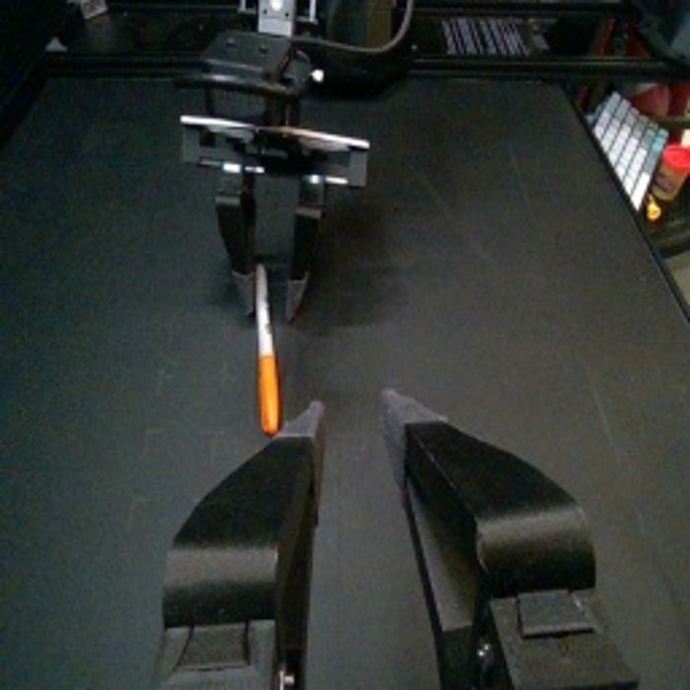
Less than 350 millimetres between the lens and the point at (x=392, y=214)?
Answer: no
Which is at a greater distance from the camera, the point at (x=101, y=33) or the point at (x=292, y=408)?
Answer: point at (x=101, y=33)
Compute the depth of the point at (x=305, y=378) in camera coordinates. (Unit: millimeters)
Answer: 339
Estimate how far from the lens the point at (x=335, y=526) is. (Unit: millimeters)
Answer: 284
How far are the point at (x=335, y=526) and the point at (x=392, y=214) from each other in millimeters?
Answer: 252
What's the camera depth reading for the point at (x=650, y=454) in millimeters?
Answer: 314
